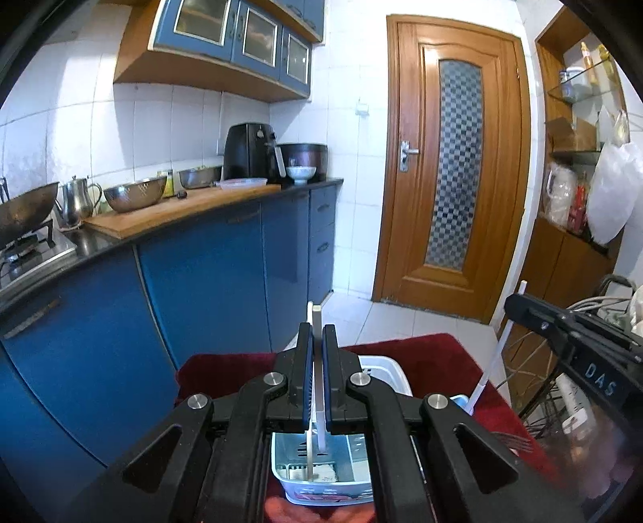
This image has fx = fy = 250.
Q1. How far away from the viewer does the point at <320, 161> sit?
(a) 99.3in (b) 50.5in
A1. (b)

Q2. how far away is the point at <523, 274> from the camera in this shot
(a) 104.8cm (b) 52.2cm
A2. (a)

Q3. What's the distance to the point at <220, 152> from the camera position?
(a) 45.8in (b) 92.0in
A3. (a)

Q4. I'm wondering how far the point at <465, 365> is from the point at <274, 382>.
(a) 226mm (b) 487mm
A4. (b)

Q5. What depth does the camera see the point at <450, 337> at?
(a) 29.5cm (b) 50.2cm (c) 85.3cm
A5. (b)

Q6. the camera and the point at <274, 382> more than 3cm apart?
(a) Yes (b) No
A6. (a)

